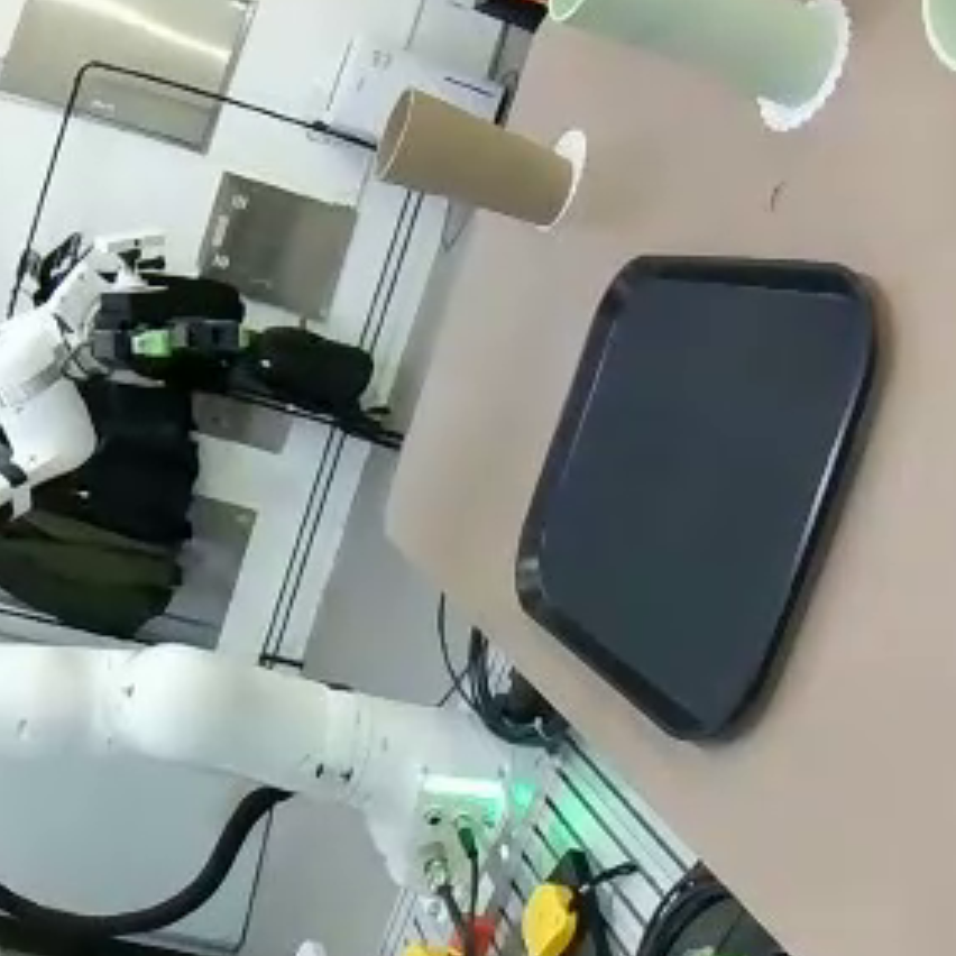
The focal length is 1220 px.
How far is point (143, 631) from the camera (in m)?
4.598
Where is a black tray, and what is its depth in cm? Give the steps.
Pixel: (705, 439)
Opposite edges: (620, 688), (767, 261)
Apparent size = sqrt((767 - 620)**2 + (688 - 261)**2) = 452 px
Actual size ~ 26.6 cm
Depth = focal length * actual size / apparent size = 1220 * 26.6 / 452 = 71.8 cm
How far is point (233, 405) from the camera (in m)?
4.460
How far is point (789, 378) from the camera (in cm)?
61.9
